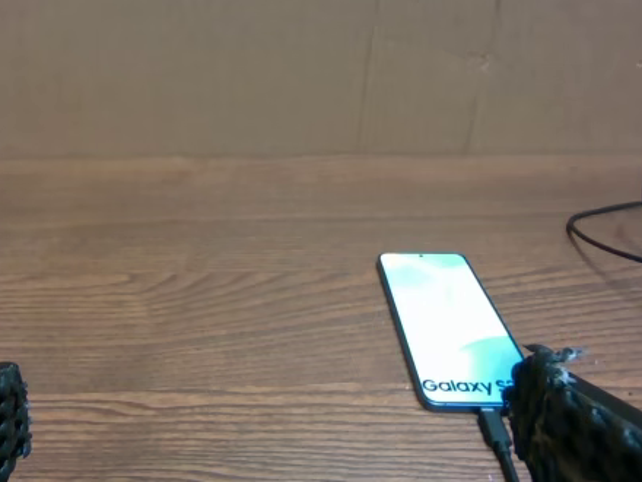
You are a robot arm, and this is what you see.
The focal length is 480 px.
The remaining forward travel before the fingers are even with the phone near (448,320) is 20 centimetres.
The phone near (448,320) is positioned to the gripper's right.
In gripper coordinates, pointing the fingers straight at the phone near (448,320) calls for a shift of 14 centimetres to the right and 14 centimetres down.
